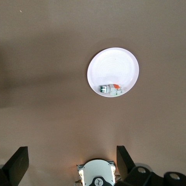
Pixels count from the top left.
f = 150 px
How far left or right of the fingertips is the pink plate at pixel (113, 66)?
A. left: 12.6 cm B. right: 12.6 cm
B
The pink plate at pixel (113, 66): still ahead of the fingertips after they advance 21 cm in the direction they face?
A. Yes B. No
A
